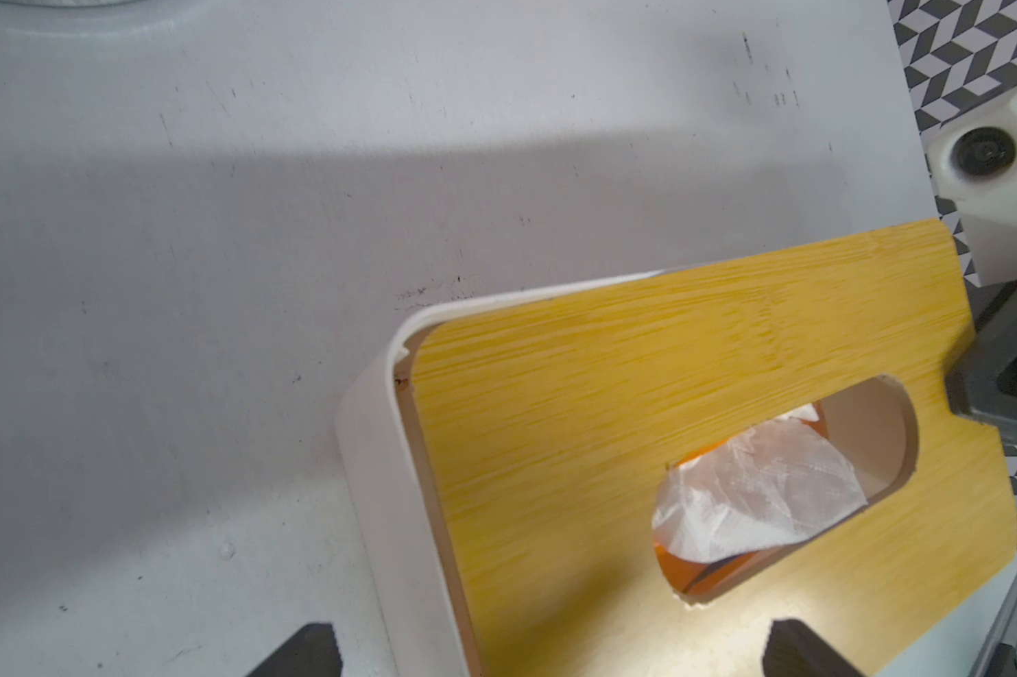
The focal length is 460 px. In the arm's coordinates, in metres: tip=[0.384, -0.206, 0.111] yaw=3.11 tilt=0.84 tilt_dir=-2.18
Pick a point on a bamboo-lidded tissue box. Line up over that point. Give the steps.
Bamboo-lidded tissue box: at (520, 418)
Spot straight below the gripper: (532, 635)
Error right in the picture ~ -0.005 m
Error up in the picture ~ 0.041 m
Picture right, in the arm's axes = (cos(yaw), sin(yaw)) = (cos(3.11), sin(3.11)) = (-1.000, 0.032)
Picture up, in the arm's axes = (-sin(yaw), cos(yaw)) = (-0.032, -1.000)
Move = error right * picture right + error up * picture up = -0.005 * (-1.000, 0.032) + 0.041 * (-0.032, -1.000) = (0.004, -0.041) m
New position = tip + move = (0.384, -0.206) + (0.004, -0.041) = (0.388, -0.247) m
Length of the move = sqrt(0.004**2 + (-0.041)**2) = 0.041 m
Lined up before moving (within 0.02 m)? 0.041 >= 0.02, so no
